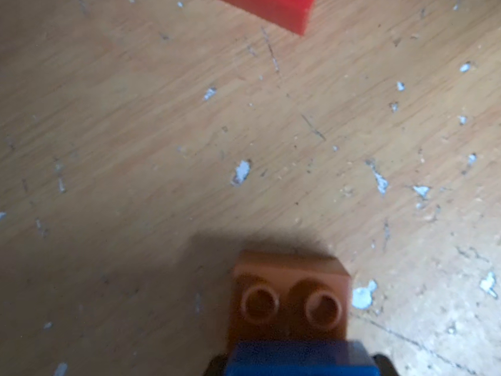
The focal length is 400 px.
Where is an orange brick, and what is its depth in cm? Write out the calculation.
Pixel: (289, 290)
Edge pixels: (232, 299), (347, 307)
Span in pixels = sqrt((347 - 232)^2 + (307 - 299)^2) = 115 px
Physical span: about 2.8 cm
Depth = focal length * physical span / span in pixels = 400 * 2.8 / 115 = 9.7 cm
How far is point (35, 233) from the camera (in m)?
0.118
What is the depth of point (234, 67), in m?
0.125
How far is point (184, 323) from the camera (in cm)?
12.0
